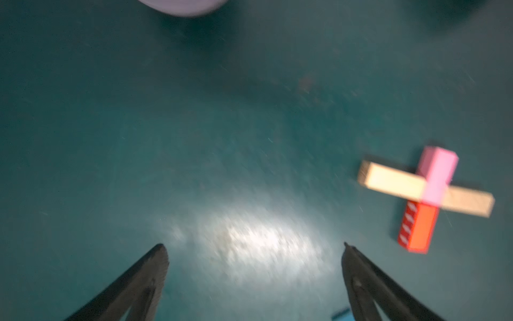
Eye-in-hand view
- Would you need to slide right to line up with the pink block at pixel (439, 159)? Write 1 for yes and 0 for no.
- 1
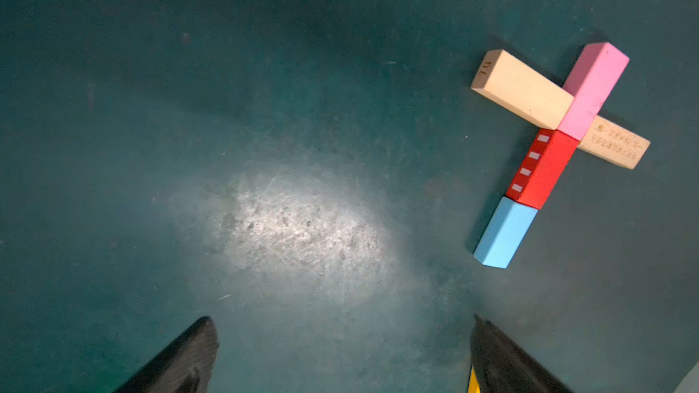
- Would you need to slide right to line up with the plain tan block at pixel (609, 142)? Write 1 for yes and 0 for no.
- 1
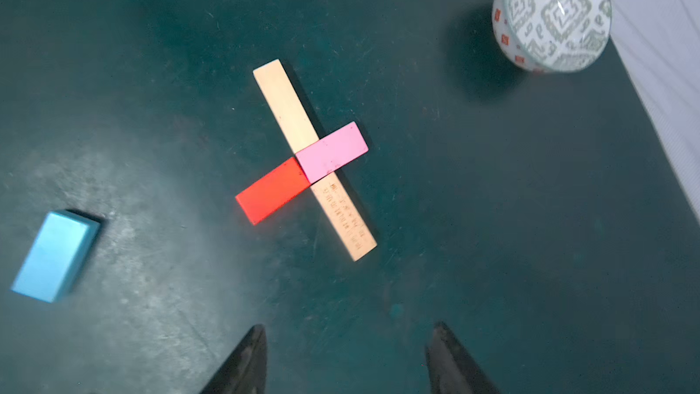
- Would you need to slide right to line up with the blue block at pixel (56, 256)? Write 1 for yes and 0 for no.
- 0
